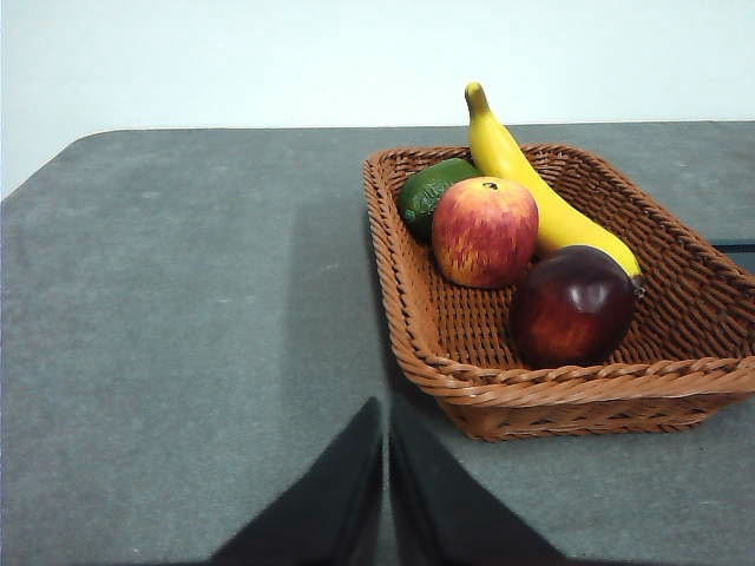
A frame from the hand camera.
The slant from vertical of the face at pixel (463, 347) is 89 degrees.
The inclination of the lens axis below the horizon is 33 degrees.
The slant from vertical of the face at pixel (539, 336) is 3 degrees.
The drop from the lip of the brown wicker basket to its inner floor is 5.4 cm.
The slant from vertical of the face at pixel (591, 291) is 50 degrees.
